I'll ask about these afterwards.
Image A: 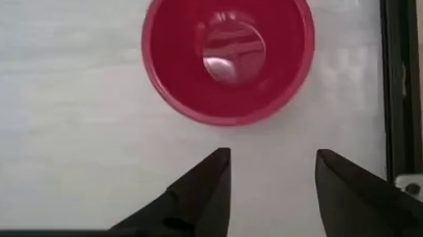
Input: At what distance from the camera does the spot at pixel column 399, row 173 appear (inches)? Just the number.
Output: 9.9
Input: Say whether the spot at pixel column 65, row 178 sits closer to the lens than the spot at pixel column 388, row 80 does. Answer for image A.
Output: no
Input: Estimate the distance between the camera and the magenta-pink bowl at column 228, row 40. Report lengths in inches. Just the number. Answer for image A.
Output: 11.2
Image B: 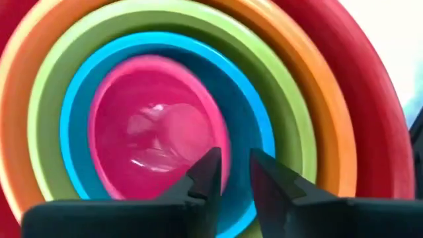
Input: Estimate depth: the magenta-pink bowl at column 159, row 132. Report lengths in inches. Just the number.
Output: 6.1
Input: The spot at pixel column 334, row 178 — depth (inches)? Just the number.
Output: 4.3
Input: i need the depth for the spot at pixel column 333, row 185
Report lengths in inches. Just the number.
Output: 4.3
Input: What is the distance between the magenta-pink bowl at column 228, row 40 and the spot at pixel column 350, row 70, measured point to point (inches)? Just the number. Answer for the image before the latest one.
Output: 4.2
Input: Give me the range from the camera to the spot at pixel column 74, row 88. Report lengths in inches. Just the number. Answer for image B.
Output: 5.1
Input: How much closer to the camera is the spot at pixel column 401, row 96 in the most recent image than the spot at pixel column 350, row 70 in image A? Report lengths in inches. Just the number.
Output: 3.5
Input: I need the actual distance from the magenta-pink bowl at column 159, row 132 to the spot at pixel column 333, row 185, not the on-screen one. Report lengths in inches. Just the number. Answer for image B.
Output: 4.5
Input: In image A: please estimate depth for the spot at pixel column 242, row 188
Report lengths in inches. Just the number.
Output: 11.4
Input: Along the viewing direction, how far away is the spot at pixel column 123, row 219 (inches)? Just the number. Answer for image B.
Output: 1.3
